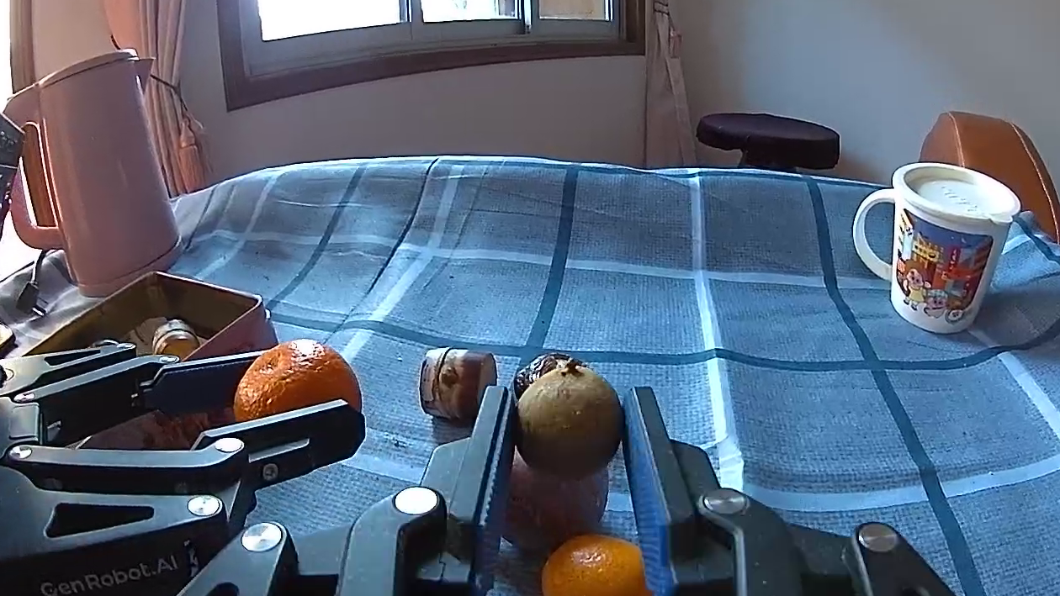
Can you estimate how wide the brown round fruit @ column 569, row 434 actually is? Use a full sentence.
The width of the brown round fruit @ column 569, row 434 is 2.6 centimetres.
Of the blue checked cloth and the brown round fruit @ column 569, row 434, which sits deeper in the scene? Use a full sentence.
Of the blue checked cloth and the brown round fruit @ column 569, row 434, the more remote from the camera is the blue checked cloth.
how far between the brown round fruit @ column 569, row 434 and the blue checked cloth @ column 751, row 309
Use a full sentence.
In the real scene, the brown round fruit @ column 569, row 434 and the blue checked cloth @ column 751, row 309 are separated by 25.6 centimetres, point to point.
